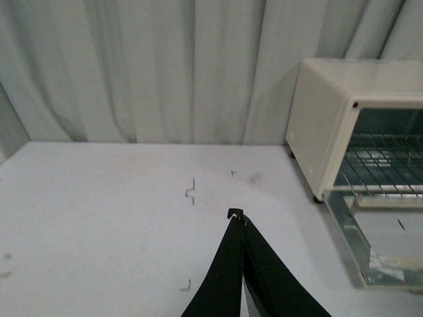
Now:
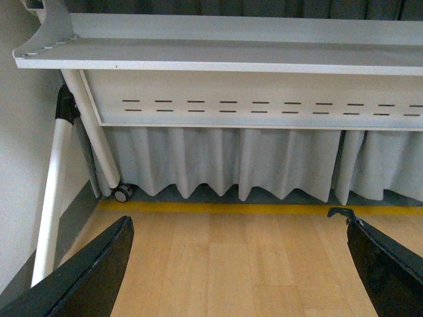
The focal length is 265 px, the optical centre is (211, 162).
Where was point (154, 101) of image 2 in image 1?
hidden
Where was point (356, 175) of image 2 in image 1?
hidden
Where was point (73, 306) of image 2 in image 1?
on the gripper
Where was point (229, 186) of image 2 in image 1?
hidden
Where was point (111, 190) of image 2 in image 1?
hidden
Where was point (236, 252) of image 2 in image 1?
hidden
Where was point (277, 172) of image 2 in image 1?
hidden
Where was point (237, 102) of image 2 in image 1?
hidden
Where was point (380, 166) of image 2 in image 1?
hidden
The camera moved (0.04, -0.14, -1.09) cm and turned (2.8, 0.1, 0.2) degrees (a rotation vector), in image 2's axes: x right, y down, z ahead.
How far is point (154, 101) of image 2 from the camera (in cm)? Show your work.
Match in image 1: hidden, so can't triangulate
Depth ≈ 74.9 cm
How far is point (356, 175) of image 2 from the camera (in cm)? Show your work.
Match in image 1: hidden, so can't triangulate
Depth ≈ 91.9 cm
